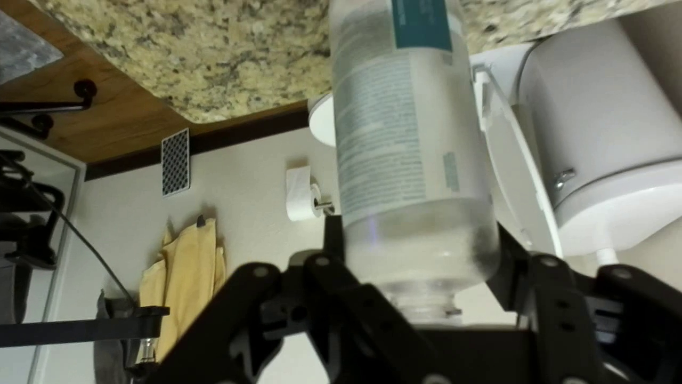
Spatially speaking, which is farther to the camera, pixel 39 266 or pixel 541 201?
pixel 39 266

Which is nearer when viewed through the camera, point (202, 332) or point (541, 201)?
point (202, 332)

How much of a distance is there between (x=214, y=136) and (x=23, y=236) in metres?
0.793

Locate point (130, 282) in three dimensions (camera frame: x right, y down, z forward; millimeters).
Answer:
(-907, 384, 1686)

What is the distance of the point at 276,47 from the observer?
0.713 feet

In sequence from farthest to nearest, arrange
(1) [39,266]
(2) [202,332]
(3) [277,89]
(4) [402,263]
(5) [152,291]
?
(5) [152,291]
(1) [39,266]
(3) [277,89]
(4) [402,263]
(2) [202,332]

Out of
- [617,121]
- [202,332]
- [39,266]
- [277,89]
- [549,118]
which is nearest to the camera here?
[202,332]

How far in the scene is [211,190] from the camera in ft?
5.557

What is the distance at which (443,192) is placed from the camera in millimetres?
129

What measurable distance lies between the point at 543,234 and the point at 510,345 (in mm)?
739

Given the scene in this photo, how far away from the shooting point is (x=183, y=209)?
1.710 metres

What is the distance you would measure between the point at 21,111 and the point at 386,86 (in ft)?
5.440

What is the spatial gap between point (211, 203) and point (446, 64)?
5.388 ft

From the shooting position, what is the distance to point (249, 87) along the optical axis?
247mm

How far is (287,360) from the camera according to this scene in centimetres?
135.9

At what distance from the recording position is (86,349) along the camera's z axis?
164.8 centimetres

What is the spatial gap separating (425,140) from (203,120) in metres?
0.197

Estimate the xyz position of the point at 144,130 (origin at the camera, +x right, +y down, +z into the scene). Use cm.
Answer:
(-87.4, -27.9, 174.0)

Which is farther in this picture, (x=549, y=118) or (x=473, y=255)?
(x=549, y=118)

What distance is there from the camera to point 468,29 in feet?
0.705

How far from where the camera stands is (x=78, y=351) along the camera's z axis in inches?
65.27

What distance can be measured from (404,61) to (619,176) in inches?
25.58

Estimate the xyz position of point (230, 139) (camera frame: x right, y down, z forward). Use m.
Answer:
(-0.495, -0.243, 1.753)
